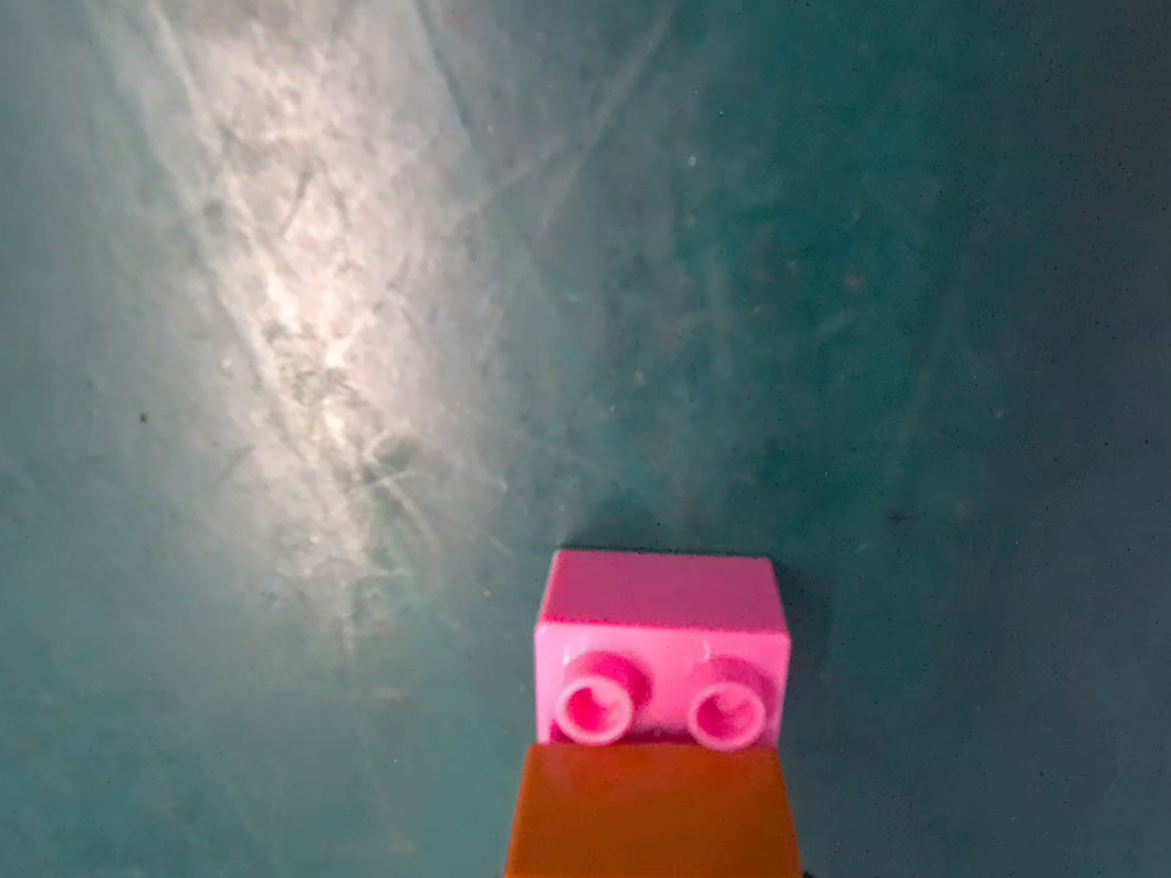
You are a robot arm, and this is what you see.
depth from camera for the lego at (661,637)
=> Estimated at 8.9 centimetres.
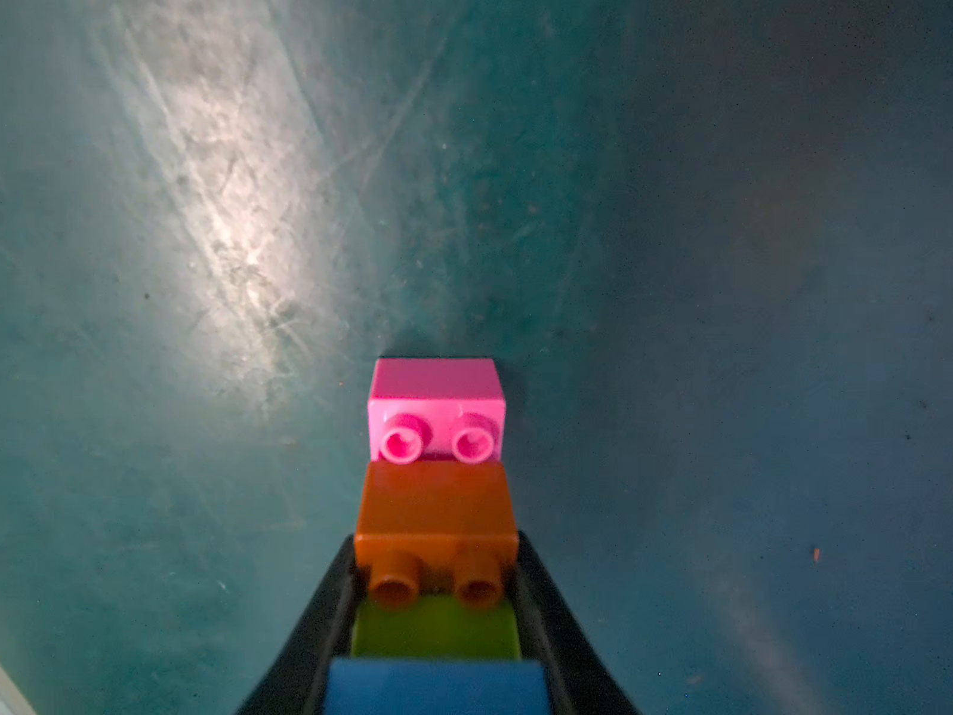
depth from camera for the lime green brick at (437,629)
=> Estimated at 7.3 centimetres.
